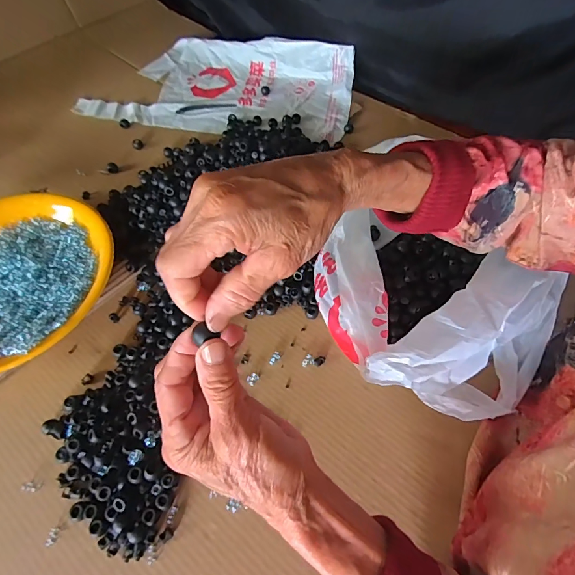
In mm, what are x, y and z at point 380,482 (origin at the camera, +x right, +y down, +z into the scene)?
(87, 183, 344)

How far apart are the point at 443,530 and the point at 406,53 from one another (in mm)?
647

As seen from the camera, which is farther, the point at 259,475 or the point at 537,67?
the point at 537,67

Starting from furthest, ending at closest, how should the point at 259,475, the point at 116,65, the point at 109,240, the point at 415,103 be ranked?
the point at 116,65, the point at 415,103, the point at 109,240, the point at 259,475

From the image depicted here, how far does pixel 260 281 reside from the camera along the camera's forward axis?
0.622 feet

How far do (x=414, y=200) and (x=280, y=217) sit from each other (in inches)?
4.79

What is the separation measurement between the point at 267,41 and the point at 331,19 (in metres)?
0.125

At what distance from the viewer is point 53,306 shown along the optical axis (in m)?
0.412

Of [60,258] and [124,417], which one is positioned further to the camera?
[60,258]

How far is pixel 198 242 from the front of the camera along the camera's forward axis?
170 millimetres

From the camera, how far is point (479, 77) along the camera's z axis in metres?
0.540

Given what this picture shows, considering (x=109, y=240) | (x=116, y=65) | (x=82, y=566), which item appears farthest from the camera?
(x=116, y=65)

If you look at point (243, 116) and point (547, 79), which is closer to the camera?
point (547, 79)

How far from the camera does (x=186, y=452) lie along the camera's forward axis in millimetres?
201

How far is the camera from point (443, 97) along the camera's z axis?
58.8 cm

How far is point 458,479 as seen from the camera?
0.347m

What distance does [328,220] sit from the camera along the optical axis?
7.59 inches

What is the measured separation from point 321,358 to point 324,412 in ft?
0.182

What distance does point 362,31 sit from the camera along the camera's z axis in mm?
595

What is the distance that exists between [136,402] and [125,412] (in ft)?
0.043

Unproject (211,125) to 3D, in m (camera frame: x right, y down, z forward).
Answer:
(-0.129, -0.274, 0.619)

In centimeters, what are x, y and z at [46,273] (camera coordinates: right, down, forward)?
(-29.0, -1.7, 44.3)

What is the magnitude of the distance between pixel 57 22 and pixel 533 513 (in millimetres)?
1059
